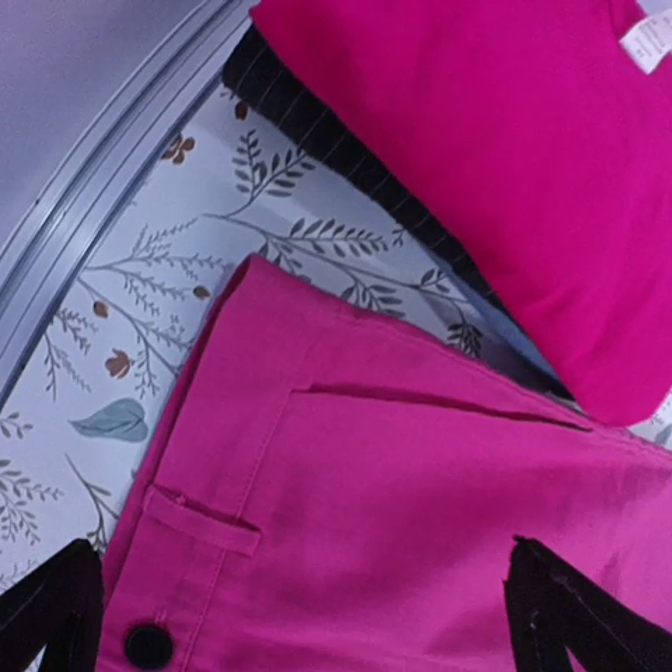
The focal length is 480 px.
Give the distance from the end effector fingertips to the magenta cloth at [581, 174]. Measure in mm. No need to be exact. -> 178
Give the distance from the end effector fingertips to the magenta-pink garment at [339, 482]. Measure in mm. No need to be exact. -> 110
Give the distance from the end effector fingertips to the small white label at [660, 34]. Measure in mm. No need to be exact. -> 292
